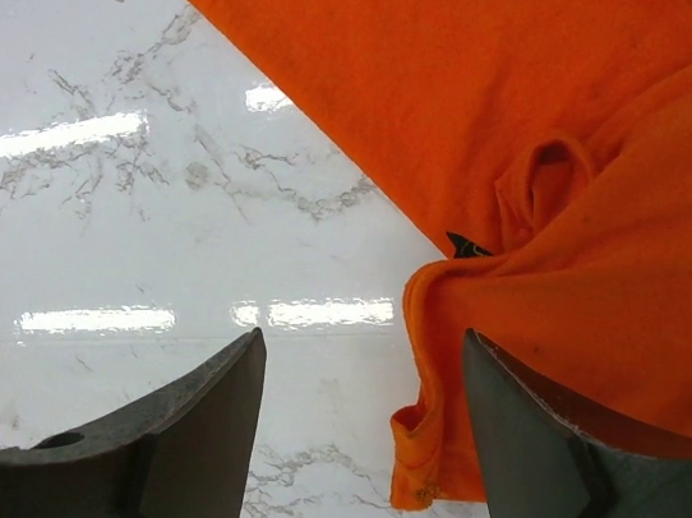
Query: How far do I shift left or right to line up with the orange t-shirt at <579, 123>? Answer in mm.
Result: Looks like 79 millimeters right.
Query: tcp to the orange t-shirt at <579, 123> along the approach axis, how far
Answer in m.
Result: Close to 0.079 meters.
